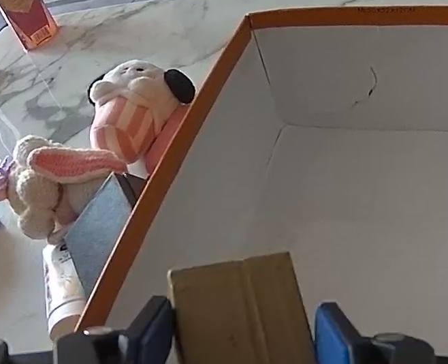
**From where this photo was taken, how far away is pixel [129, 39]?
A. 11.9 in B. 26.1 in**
B

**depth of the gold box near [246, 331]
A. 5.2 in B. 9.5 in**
A

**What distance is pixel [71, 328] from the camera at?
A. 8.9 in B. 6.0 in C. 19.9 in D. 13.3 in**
D

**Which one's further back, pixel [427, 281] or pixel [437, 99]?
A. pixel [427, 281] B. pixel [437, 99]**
B

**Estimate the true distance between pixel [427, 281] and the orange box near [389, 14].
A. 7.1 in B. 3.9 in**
A

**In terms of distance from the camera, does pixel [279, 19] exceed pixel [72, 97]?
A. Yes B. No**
B

